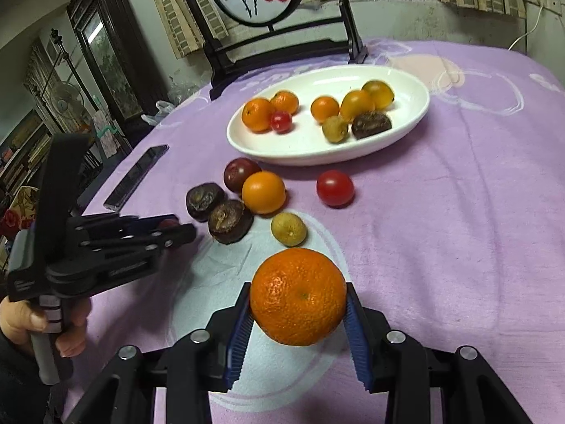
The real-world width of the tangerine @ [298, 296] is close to 0.040 m.
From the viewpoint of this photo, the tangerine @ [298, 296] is 0.096 m away.
